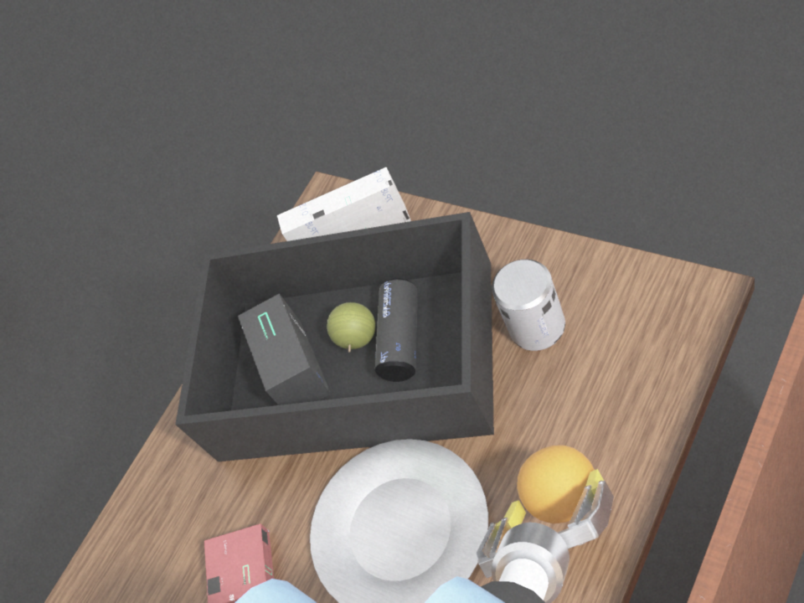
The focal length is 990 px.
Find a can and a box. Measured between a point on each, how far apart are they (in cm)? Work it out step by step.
Can: at (528, 304), depth: about 119.0 cm
Box: at (347, 208), depth: about 139.8 cm
Difference across the image: about 26.6 cm
Depth difference = 139.8 - 119.0 = 20.8 cm
Straight-line distance = sqrt(difference across the image^2 + depth difference^2) = sqrt(26.6^2 + 20.8^2) = 33.8 cm
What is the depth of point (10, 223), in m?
2.725
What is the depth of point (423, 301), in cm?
137.1
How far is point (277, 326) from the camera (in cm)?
132.4
